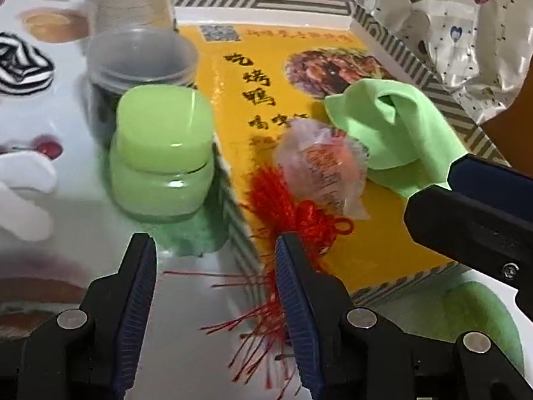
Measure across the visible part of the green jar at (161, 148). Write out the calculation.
Real span: about 6.9 cm
Edge pixels: (161, 85), (161, 218)
Span in the image = 218 - 85 = 133 px
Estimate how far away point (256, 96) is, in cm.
30.6
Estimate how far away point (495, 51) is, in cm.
62.9
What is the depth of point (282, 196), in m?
0.21
